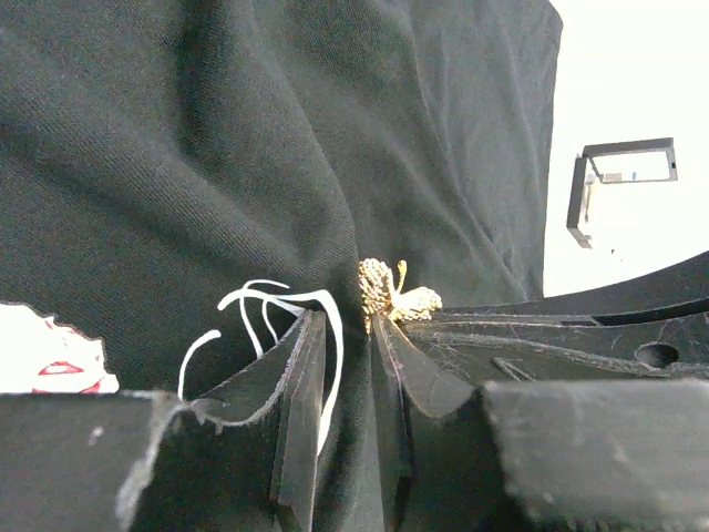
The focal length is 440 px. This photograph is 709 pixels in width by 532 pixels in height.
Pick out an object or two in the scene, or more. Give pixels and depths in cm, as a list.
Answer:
- brooch (397,298): 14.9 cm
- shirt (278,144): 12.1 cm

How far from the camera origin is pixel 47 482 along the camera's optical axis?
3.0cm

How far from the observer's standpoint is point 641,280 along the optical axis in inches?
5.60

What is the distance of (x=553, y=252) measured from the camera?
1.183 feet

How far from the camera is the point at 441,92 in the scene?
0.20 m

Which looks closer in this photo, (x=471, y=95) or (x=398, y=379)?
(x=398, y=379)

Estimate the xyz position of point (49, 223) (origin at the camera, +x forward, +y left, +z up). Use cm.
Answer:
(8.5, 6.0, 0.9)

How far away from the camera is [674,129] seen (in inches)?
18.80

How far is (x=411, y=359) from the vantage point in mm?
99

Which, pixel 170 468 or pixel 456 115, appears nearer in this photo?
pixel 170 468

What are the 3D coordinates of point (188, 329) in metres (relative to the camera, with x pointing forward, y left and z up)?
(0.108, 0.042, -0.015)

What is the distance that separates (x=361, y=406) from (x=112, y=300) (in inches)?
3.75

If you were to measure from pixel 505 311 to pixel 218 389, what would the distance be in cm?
10.1

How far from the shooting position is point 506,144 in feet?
0.87

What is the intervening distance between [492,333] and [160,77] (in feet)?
0.39

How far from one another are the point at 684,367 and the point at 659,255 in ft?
1.86

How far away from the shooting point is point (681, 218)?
536 millimetres

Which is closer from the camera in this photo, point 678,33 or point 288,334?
point 288,334
